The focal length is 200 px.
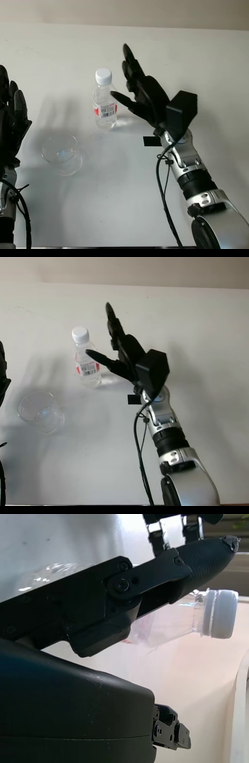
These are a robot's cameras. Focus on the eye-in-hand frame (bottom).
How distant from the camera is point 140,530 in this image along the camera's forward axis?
0.361m

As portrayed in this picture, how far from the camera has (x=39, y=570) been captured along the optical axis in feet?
0.640

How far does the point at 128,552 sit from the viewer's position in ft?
1.122

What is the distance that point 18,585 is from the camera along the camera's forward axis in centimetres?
18.5

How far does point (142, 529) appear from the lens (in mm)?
366

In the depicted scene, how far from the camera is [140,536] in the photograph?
366 mm

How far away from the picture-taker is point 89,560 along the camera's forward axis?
0.262 m
